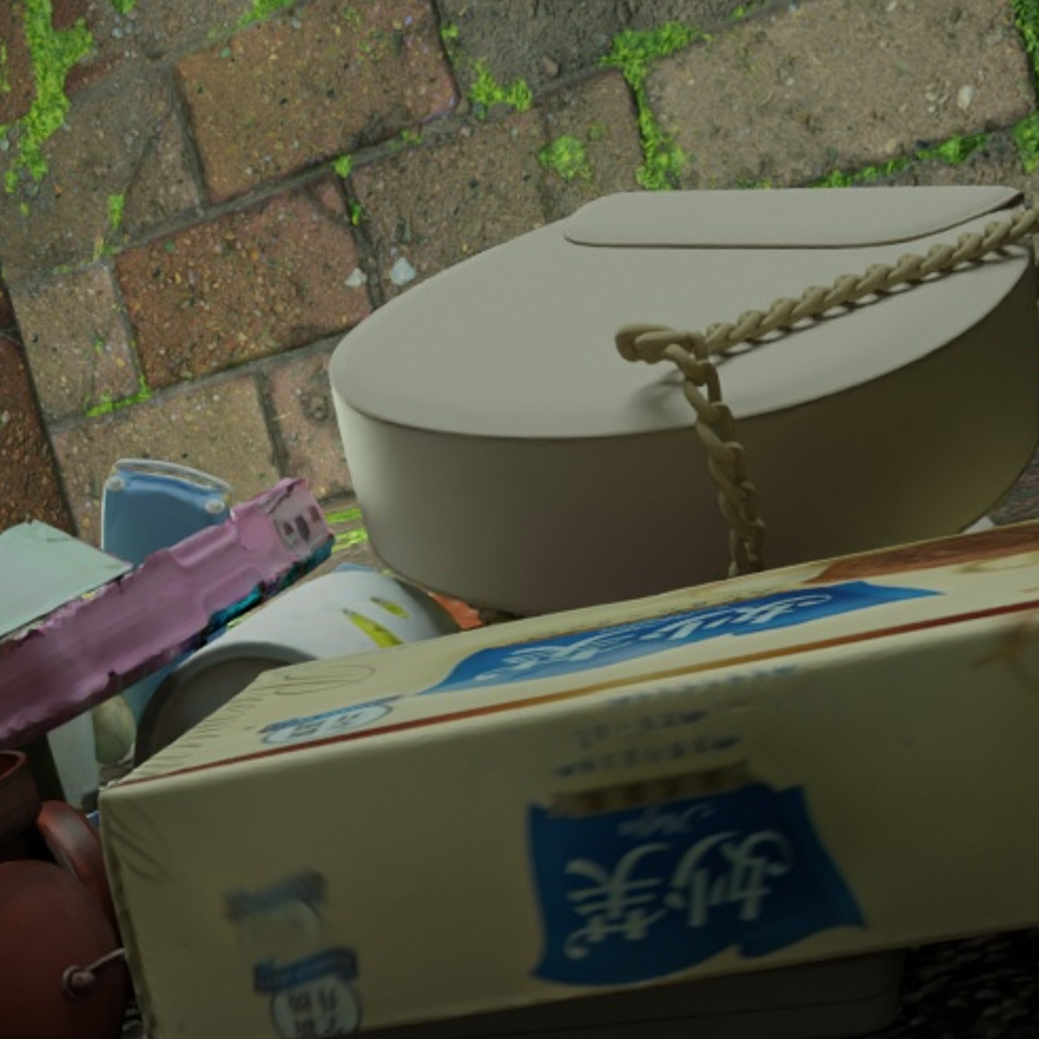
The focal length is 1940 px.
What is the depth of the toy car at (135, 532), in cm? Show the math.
Edge pixels: (226, 484), (133, 719)
Actual size: about 11.3 cm
Apparent size = sqrt((226 - 133)^2 + (719 - 484)^2) = 253 px
Distance from the camera = focal length * actual size / apparent size = 1940 * 11.3 / 253 = 86.6 cm
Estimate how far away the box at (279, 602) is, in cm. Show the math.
Edge pixels: (81, 799), (357, 561)
Actual size: about 14.9 cm
Apparent size = sqrt((357 - 81)^2 + (799 - 561)^2) = 364 px
Distance from the camera = focal length * actual size / apparent size = 1940 * 14.9 / 364 = 79.4 cm
